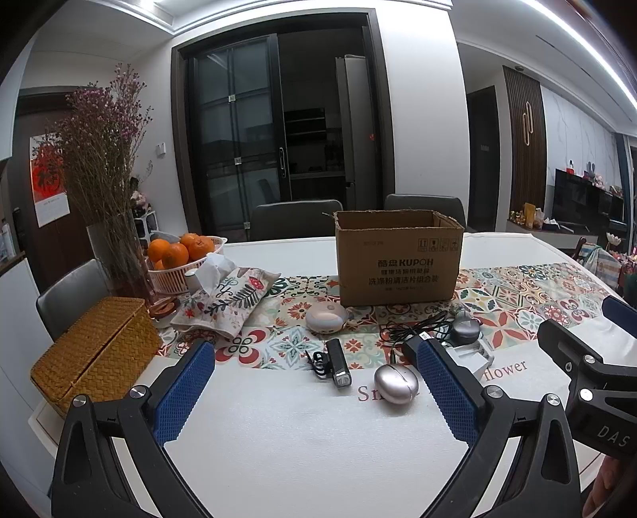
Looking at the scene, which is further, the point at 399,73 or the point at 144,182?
the point at 144,182

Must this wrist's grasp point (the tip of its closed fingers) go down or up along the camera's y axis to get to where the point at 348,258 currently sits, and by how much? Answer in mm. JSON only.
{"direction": "up", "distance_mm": 55}

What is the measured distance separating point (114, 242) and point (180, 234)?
1541mm

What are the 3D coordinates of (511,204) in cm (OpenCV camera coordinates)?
(227.8, -77.3, 210.0)

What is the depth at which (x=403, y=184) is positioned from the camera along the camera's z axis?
1480 millimetres

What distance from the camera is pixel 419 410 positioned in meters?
0.240

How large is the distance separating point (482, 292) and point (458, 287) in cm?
5.9

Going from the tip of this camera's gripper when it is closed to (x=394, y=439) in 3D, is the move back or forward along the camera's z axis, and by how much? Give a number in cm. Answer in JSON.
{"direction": "forward", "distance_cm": 8.2}

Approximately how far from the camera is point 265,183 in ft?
5.414

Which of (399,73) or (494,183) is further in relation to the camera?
(494,183)

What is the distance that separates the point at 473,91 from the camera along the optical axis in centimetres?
218.3

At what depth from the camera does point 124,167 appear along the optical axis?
35.1 cm

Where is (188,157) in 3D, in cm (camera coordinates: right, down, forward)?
(-97.1, -87.0, 154.7)

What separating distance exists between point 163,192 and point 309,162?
160.9 centimetres

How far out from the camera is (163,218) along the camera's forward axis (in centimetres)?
167.9

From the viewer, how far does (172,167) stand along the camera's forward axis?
150.4 cm

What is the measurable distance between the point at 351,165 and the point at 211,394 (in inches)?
67.90

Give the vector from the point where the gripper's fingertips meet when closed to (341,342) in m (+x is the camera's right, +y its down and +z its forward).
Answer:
(0.040, 0.077, 0.237)

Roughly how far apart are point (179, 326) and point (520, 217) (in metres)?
3.053

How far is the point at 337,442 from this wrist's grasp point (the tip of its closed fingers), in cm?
17.8

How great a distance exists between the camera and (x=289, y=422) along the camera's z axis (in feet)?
0.811

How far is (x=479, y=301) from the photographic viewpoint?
0.416 meters

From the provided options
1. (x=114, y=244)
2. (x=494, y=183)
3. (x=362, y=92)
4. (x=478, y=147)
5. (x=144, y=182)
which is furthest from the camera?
(x=478, y=147)

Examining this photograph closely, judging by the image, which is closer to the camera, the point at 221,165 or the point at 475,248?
the point at 475,248

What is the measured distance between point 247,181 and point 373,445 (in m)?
1.759

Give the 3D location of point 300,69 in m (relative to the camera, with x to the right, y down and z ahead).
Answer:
(-0.159, -2.082, 1.891)

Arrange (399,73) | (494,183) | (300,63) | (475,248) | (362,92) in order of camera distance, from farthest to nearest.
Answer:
(494,183) > (300,63) > (362,92) > (399,73) > (475,248)
